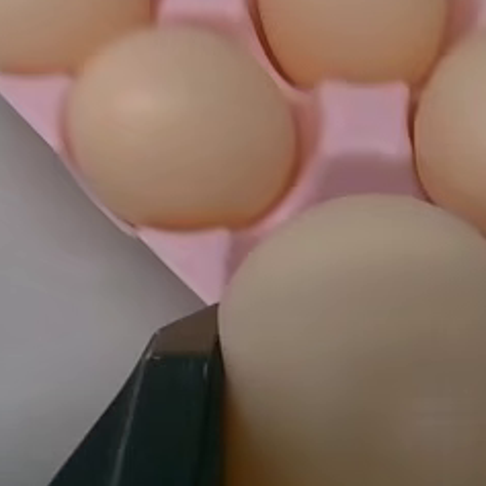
Set the gripper width for the tan egg at (183,142): how wide is it, in centimeters?
4.1 centimetres

How far apart are the pink egg carton at (355,130) and the tan egg at (183,142) in real space, point to point, in centimeters?
3.3 centimetres

